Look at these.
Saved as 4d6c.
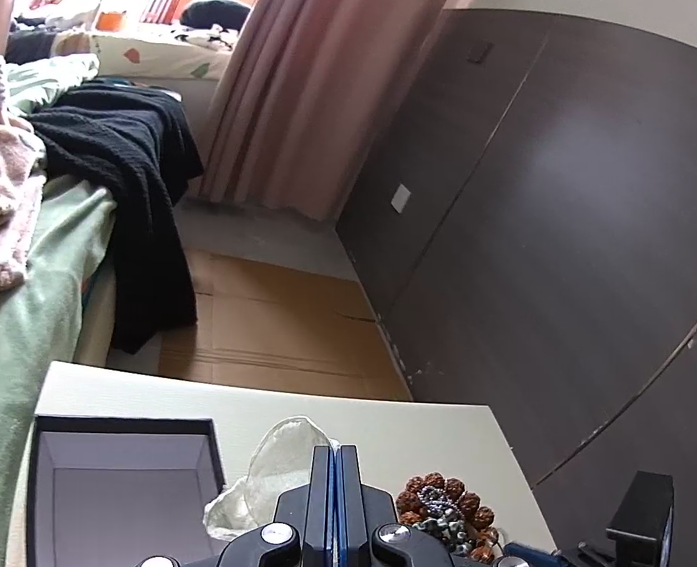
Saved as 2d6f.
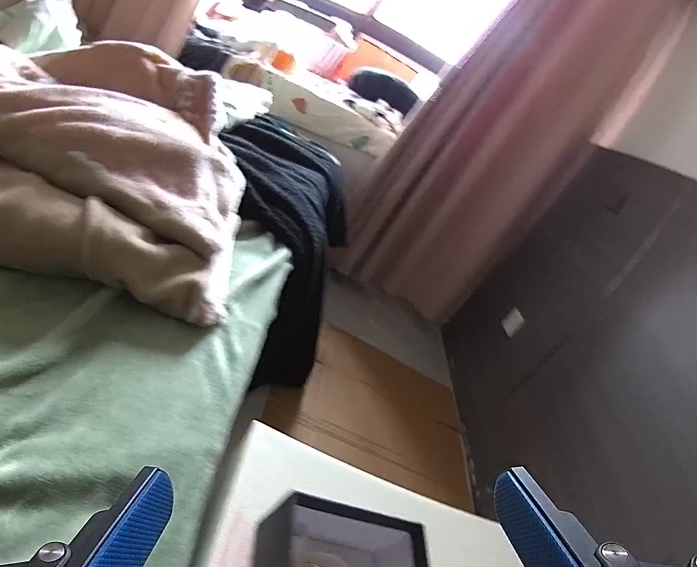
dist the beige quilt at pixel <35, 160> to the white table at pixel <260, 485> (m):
0.4
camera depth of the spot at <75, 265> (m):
0.3
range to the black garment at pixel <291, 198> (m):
0.6
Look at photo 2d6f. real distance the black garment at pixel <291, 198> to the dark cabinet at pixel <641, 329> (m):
0.9
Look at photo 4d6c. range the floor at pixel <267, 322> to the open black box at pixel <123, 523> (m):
0.9
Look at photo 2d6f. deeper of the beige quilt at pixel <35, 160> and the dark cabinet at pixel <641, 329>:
dark cabinet
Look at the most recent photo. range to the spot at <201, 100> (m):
0.5
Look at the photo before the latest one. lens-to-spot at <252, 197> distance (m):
1.5
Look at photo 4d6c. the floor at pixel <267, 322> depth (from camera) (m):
1.1
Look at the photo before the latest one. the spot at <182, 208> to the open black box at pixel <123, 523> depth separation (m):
1.2
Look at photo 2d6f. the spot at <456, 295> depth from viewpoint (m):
1.6
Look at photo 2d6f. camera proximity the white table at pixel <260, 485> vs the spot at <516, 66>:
white table at pixel <260, 485>
